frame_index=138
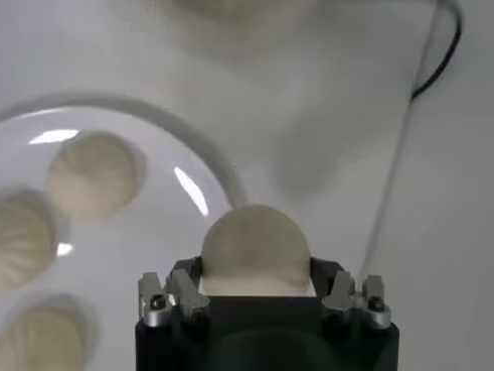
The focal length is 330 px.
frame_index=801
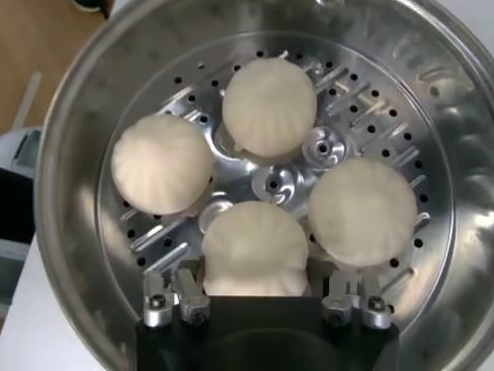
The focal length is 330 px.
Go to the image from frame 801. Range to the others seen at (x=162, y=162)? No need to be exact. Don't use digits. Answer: Two hundred thirty millimetres.
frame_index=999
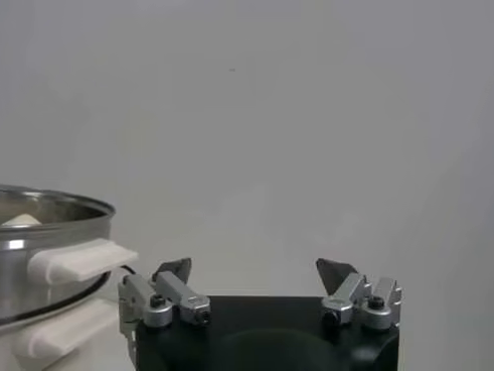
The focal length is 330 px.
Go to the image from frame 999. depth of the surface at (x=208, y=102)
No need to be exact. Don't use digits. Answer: Five hundred ninety-four millimetres.
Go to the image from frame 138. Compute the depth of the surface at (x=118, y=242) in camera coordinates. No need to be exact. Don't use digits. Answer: Three hundred sixty-three millimetres.
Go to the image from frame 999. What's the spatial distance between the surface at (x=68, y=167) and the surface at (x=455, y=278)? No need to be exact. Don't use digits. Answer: Seven hundred twenty-six millimetres.
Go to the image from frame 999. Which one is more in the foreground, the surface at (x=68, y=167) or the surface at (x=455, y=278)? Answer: The surface at (x=455, y=278).
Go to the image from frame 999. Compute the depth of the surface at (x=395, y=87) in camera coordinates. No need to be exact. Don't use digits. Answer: Five hundred twelve millimetres.
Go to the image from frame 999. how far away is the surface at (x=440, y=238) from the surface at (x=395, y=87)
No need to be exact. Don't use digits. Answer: Two hundred thirty-eight millimetres.
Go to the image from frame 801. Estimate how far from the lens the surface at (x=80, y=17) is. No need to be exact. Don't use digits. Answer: One thousand three hundred ninety-eight millimetres.
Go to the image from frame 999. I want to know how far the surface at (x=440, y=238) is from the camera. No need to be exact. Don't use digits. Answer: Four hundred ninety-six millimetres.
